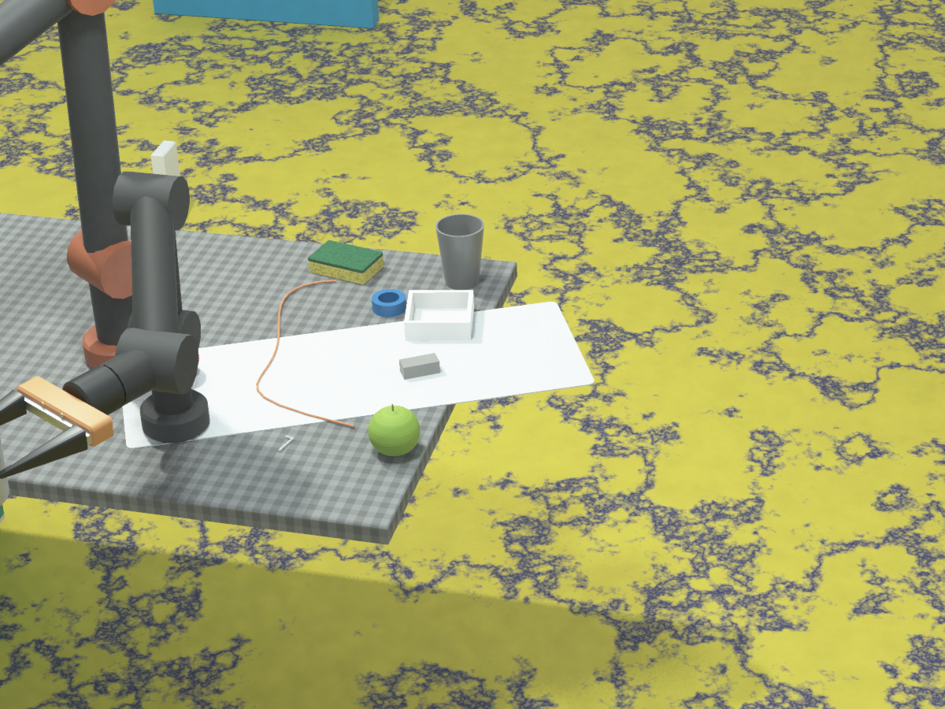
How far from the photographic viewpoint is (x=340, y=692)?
320.0cm

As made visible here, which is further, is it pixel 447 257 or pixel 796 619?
pixel 796 619

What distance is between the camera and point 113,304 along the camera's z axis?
9.148ft

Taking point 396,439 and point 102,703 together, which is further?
point 102,703

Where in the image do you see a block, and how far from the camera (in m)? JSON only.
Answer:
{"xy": [420, 365], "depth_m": 2.781}

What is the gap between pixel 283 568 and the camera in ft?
11.43

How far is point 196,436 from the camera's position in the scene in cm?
267.4

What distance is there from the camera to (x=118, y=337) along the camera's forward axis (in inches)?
110.90

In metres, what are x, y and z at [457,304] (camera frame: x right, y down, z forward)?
(-0.023, -0.074, 2.940)

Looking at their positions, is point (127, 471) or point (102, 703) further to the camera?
point (102, 703)

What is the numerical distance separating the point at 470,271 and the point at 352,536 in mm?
604

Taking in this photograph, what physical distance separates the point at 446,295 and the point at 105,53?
0.63 metres

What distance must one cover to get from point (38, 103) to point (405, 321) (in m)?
2.64

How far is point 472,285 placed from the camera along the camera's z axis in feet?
9.84

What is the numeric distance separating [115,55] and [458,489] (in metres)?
2.30

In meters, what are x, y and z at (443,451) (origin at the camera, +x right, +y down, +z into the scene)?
(-0.055, 0.183, 3.775)

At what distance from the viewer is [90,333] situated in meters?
2.85

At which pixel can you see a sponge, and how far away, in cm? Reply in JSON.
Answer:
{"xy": [346, 261], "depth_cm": 303.0}

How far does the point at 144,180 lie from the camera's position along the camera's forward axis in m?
2.52
